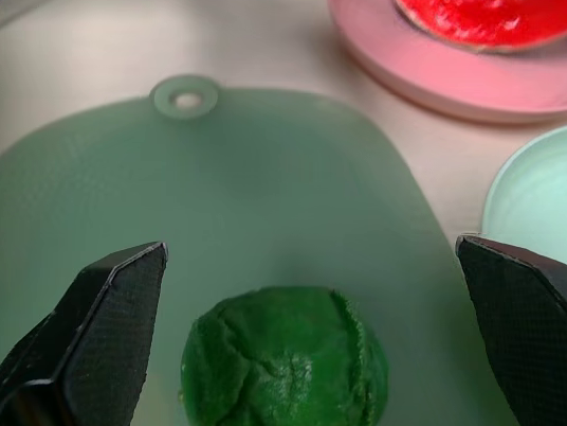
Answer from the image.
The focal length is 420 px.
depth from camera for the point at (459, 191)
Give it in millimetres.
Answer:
207 mm.
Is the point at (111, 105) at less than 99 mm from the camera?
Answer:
No.
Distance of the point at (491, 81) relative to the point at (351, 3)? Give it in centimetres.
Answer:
10.1 cm.
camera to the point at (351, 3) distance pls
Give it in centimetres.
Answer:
27.4 cm.
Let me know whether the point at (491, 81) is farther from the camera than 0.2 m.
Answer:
Yes.
